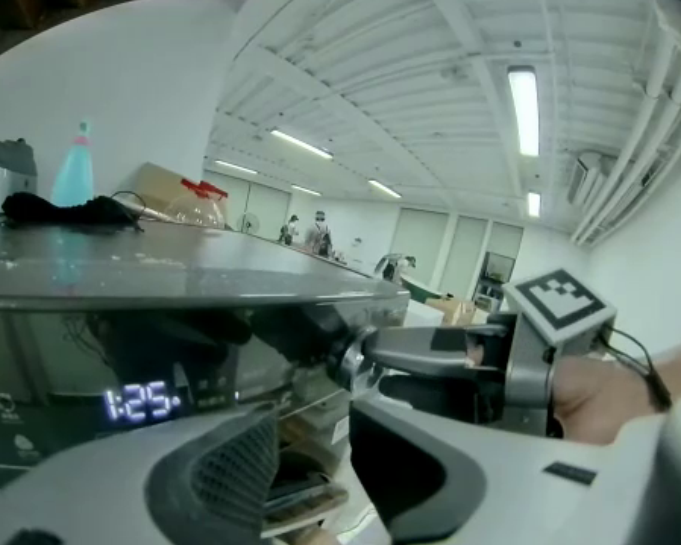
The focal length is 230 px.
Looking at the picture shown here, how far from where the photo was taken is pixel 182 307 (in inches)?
3.45

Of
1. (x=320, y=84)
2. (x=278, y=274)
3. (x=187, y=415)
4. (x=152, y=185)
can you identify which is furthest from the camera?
(x=320, y=84)

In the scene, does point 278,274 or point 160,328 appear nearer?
point 160,328

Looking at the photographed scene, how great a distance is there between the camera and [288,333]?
0.448 ft

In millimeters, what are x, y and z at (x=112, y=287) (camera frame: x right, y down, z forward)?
(-102, 5, 74)

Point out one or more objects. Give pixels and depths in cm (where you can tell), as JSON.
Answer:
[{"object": "black cloth", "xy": [72, 214]}, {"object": "teal bottle", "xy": [73, 166]}, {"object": "lit display", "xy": [140, 403], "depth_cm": 7.4}, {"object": "dial", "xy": [357, 357], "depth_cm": 18.1}]

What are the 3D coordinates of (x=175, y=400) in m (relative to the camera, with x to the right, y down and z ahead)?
(-0.083, 0.064, 0.087)

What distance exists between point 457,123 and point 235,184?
5.086 meters

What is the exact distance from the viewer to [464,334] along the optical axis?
14.7 cm

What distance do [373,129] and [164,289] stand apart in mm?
3720

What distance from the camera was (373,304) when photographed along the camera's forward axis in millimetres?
212

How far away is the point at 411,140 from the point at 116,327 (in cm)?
395.5

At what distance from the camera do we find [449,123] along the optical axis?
2.504 m

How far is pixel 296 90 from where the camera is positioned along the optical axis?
2.252 metres

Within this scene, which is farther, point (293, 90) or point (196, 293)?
point (293, 90)

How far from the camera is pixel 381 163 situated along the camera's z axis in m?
4.389

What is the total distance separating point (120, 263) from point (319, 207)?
18.883 feet

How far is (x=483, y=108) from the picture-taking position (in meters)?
1.972
